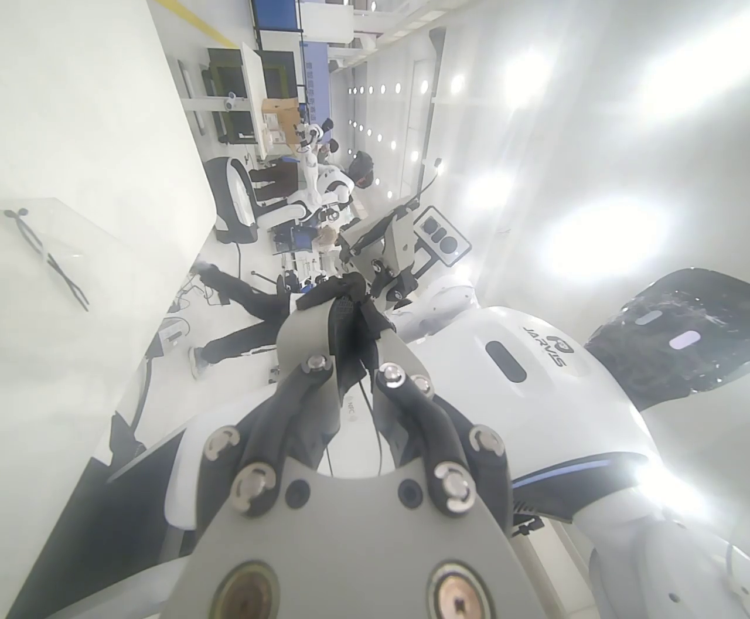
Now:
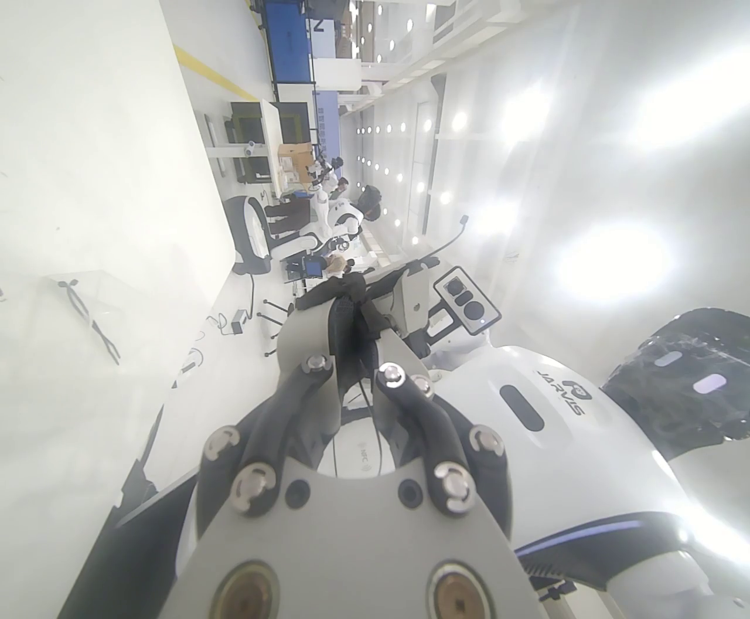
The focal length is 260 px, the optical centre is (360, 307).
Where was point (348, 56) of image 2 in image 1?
[339, 3]
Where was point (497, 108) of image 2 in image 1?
[498, 69]
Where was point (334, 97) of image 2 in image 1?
[324, 49]
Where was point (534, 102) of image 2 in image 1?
[537, 64]
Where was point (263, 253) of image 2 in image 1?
[249, 221]
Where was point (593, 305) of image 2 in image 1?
[578, 281]
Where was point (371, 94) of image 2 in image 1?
[364, 48]
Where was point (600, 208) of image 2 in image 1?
[593, 182]
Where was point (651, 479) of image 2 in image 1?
[622, 424]
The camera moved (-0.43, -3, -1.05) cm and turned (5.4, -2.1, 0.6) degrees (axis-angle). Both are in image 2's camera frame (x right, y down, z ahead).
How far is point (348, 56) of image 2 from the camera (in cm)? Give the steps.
Match in image 1: (339, 3)
Lens distortion: small
Corrected for the turn = (339, 3) rotated by (-5.4, 2.1, -0.6) degrees = (347, 56)
Parallax in x = 347 - 348 = -1 px, too small to triangulate
Depth ≈ 524.7 cm
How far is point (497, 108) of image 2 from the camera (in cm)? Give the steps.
Match in image 1: (498, 69)
Lens distortion: small
Corrected for the turn = (498, 69) rotated by (-5.4, 2.1, -0.6) degrees = (497, 105)
Parallax in y = 105 - 108 = -3 px, too small to triangulate
Depth ≈ 418.1 cm
